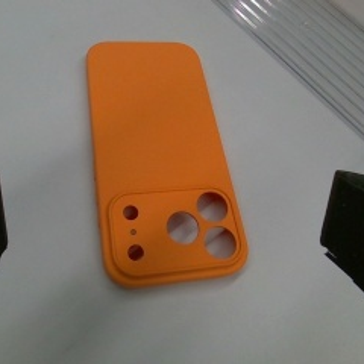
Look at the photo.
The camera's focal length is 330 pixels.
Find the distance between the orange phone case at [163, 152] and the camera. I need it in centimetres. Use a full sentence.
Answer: The orange phone case at [163, 152] has a depth from the camera of 19 centimetres.
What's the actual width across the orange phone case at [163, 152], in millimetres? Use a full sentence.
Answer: The orange phone case at [163, 152] measures 74 millimetres across.
